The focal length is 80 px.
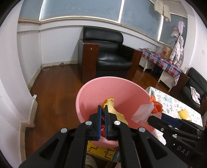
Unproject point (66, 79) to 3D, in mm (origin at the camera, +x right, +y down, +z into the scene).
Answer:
(-549, -114, 1086)

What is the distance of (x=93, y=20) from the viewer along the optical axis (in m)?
1.071

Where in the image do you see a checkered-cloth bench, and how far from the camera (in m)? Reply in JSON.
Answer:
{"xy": [161, 62], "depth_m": 1.312}

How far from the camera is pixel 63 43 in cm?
121.0

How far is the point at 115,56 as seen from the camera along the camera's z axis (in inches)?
45.68

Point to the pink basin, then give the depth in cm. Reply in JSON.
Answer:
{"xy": [90, 93], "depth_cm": 25.0}

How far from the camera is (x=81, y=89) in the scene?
0.203 metres

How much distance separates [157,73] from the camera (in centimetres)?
190.1

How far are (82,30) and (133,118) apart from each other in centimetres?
160.3

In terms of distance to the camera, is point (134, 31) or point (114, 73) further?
point (134, 31)

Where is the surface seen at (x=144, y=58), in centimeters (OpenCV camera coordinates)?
(108.0, -78.0, 178.2)

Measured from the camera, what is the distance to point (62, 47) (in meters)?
1.266

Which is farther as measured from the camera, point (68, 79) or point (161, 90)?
point (161, 90)

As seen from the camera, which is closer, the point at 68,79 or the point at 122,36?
the point at 68,79

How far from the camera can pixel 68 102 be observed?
0.788 meters

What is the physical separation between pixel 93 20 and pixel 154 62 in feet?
5.154

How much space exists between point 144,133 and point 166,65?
1.798 meters

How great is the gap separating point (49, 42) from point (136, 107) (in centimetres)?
167.7

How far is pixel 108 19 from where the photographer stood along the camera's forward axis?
1150 millimetres
